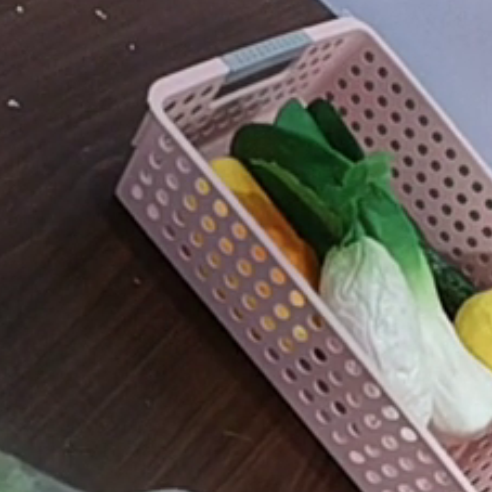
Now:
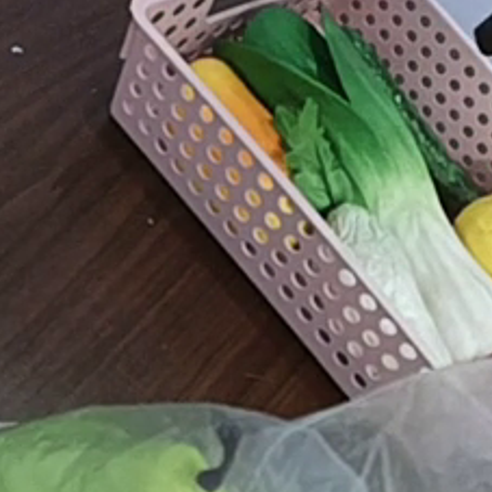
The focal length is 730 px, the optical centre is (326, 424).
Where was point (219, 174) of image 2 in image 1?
[212, 243]
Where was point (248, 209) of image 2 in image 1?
[238, 277]
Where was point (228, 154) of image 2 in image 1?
[222, 226]
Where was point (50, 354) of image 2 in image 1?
[42, 407]
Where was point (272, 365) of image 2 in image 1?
[250, 422]
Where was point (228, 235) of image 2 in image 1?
[217, 300]
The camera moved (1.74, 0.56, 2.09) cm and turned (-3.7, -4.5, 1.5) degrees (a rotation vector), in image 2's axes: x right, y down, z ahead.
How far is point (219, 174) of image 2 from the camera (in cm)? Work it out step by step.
Same point in image 1: (212, 243)
Lens distortion: too large to triangulate
Depth ≈ 33.7 cm
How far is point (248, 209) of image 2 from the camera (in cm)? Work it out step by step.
Same point in image 1: (238, 277)
Lens distortion: too large to triangulate
Depth ≈ 34.3 cm
